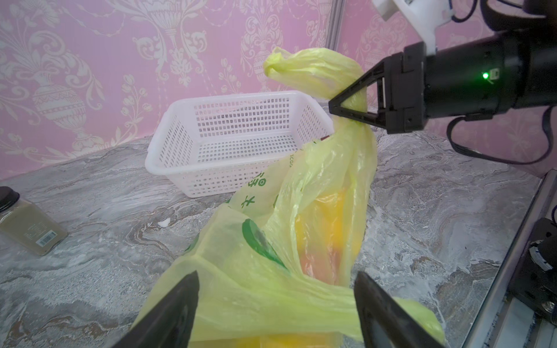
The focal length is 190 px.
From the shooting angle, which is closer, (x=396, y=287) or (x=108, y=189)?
(x=396, y=287)

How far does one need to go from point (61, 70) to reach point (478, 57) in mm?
695

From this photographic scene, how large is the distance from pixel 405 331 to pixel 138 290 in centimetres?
34.3

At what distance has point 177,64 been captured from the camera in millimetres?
544

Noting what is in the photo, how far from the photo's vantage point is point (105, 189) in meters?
0.416

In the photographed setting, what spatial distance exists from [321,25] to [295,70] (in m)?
0.723

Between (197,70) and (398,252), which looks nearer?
(398,252)

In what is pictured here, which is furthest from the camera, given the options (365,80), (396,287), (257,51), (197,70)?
(257,51)

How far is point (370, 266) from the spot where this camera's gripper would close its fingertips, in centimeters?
27.4

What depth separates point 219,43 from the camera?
58.0cm

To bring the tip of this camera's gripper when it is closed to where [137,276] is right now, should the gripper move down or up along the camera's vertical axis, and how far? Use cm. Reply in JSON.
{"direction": "down", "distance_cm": 9.8}

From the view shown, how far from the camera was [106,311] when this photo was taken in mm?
262

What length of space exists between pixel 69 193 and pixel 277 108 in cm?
49.8

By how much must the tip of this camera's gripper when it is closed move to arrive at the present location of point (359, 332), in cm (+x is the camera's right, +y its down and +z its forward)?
(6.0, 5.7, 4.6)

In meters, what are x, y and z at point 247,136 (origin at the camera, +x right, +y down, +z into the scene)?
(-0.080, -0.091, 0.551)

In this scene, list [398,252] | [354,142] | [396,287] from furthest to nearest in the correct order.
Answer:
[398,252] → [396,287] → [354,142]

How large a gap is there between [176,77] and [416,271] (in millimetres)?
690

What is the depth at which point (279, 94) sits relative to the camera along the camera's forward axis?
52.2 centimetres

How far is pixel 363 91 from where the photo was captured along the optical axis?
22.0 centimetres

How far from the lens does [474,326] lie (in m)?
0.253

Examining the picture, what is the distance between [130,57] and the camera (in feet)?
1.579

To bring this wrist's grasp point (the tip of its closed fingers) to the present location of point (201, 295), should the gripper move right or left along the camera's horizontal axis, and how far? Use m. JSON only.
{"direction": "left", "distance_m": 0.056}

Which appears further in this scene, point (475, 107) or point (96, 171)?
point (96, 171)

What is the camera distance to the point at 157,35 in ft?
1.604

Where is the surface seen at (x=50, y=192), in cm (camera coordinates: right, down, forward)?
(-47.5, 4.3, 41.0)

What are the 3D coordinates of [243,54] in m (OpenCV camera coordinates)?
(-0.106, -0.354, 0.637)

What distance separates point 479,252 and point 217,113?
1.938 feet
